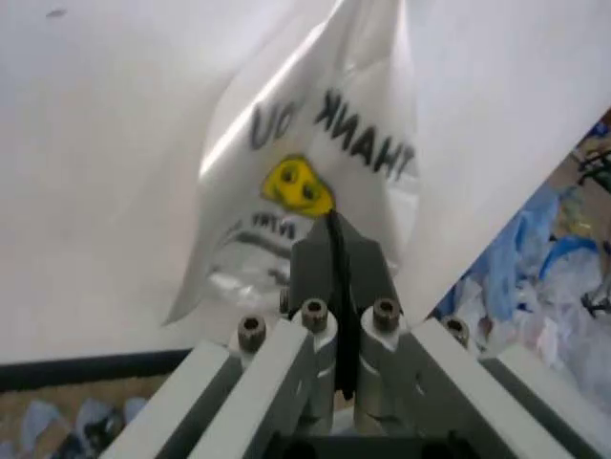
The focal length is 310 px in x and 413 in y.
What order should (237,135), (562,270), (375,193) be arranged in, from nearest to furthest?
(237,135), (375,193), (562,270)

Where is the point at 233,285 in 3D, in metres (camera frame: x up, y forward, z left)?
(-0.052, 0.407, 0.091)

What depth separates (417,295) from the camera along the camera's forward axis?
0.70 meters

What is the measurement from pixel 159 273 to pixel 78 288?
9.4 centimetres

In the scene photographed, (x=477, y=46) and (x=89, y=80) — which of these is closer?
(x=89, y=80)

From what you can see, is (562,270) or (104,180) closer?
(104,180)

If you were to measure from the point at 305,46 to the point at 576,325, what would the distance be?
3.332 feet

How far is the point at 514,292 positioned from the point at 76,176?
951mm

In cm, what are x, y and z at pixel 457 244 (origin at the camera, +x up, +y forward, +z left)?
(-1.8, 62.0, -30.8)

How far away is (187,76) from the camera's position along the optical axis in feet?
0.91

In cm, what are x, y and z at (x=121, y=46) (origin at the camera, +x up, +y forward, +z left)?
(11.2, 24.9, 14.6)

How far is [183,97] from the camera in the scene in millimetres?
286

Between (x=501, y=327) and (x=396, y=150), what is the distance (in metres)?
0.67

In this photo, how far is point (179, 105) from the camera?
28.9 centimetres

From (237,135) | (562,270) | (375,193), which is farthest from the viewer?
(562,270)

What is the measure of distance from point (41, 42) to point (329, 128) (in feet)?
0.82

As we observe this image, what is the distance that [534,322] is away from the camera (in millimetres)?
810

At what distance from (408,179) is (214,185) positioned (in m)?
0.22

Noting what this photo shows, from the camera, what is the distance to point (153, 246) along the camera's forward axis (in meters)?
0.37

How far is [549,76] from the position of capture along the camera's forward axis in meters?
0.42

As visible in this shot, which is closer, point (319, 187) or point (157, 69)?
point (157, 69)

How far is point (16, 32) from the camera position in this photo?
22.5cm

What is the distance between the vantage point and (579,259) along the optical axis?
2.792 ft
